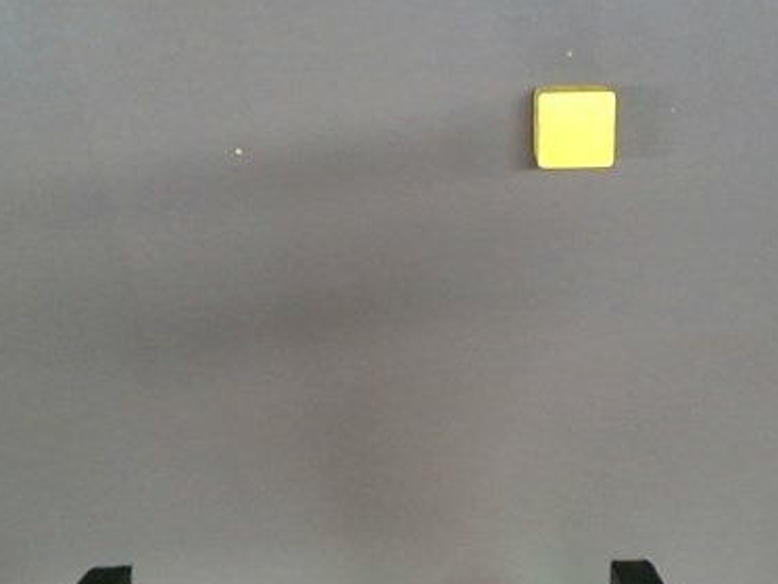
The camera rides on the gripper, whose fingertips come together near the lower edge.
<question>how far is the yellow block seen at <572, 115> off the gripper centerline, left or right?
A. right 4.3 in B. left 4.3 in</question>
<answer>A</answer>
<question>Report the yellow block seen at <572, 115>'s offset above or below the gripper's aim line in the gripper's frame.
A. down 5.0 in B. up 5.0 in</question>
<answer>B</answer>
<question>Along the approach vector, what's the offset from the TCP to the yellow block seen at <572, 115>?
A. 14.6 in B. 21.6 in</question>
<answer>A</answer>
